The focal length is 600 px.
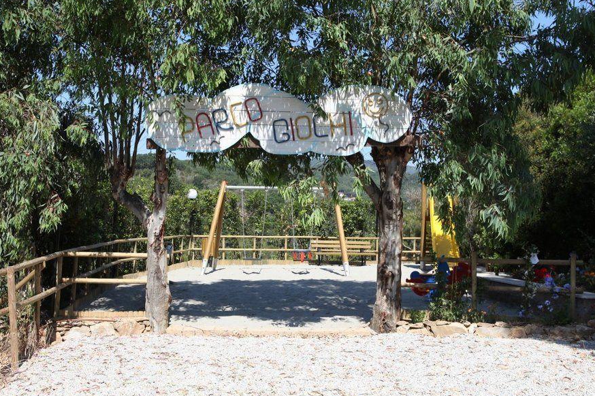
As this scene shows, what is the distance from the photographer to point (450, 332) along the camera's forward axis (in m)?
7.43

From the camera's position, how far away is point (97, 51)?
685cm

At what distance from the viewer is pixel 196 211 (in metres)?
16.2

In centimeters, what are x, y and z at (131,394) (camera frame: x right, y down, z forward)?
(-140, 166, 502)

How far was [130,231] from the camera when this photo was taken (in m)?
12.9

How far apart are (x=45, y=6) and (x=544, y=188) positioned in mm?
9473

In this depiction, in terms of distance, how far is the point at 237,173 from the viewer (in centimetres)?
860

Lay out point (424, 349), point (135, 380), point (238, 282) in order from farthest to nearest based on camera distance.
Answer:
point (238, 282), point (424, 349), point (135, 380)

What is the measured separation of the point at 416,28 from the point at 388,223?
94.7 inches

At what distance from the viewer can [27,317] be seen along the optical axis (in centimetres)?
679

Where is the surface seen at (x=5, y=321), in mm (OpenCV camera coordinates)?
(-3498, 1481, 7136)

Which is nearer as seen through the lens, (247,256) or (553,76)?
(553,76)

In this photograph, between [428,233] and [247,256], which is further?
[247,256]

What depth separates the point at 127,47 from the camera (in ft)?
23.9

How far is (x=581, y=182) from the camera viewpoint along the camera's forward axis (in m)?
11.1

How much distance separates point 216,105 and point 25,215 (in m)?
2.53

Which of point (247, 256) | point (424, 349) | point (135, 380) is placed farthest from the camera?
point (247, 256)

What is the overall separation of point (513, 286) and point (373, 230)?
31.9 feet

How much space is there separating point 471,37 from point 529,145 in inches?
218

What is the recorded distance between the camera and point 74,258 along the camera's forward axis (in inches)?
322

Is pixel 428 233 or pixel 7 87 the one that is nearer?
pixel 7 87

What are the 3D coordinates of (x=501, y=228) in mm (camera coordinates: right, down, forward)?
(2339, 347, 6835)

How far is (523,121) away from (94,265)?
30.9 ft
